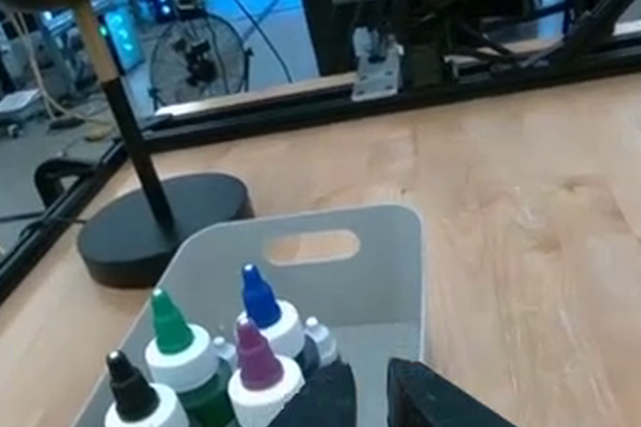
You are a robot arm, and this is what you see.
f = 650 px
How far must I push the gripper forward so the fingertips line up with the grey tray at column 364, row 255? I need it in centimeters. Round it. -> About 26 cm.
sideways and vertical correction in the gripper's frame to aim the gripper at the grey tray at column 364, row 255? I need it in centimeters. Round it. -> Right by 2 cm, then down by 7 cm.
